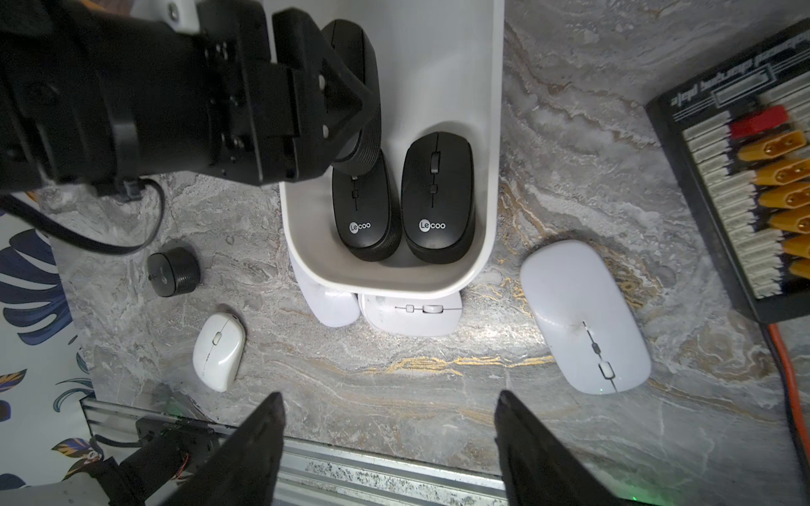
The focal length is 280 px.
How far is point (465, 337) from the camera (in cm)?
26.1
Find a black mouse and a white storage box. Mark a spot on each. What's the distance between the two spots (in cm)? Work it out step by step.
Black mouse: at (437, 171), depth ≈ 21.3 cm
White storage box: at (437, 41), depth ≈ 22.8 cm
Offset across the image ≈ 10.1 cm
Depth offset = 22.8 − 21.3 = 1.5 cm
Straight-line distance = √(offset across the image² + depth offset²) = √(10.1² + 1.5²) = 10.2 cm
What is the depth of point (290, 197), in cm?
24.1
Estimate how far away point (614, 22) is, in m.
0.19
